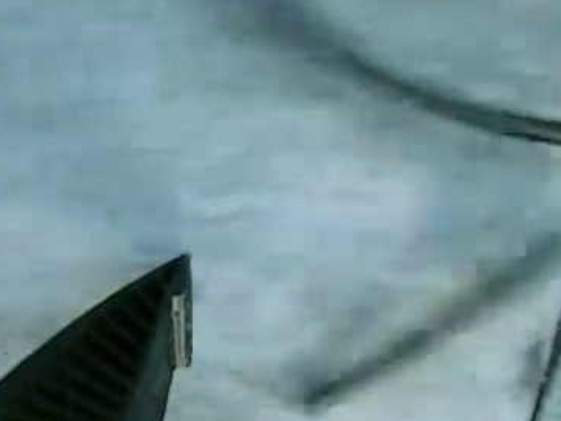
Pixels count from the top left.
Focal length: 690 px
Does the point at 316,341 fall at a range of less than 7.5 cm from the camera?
Nope

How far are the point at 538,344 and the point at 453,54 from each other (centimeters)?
6.3 cm

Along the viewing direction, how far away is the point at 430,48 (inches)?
4.7 in

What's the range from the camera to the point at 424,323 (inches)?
5.6 in

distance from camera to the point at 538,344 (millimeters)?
146 mm

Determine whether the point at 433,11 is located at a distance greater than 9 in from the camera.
Nope

